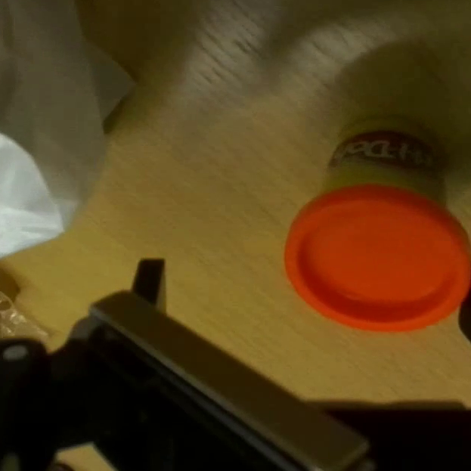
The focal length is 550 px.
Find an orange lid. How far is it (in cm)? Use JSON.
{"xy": [378, 249], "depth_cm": 14.7}
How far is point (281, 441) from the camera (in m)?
0.07
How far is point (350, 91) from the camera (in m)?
0.18
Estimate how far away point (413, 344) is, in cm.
25.1
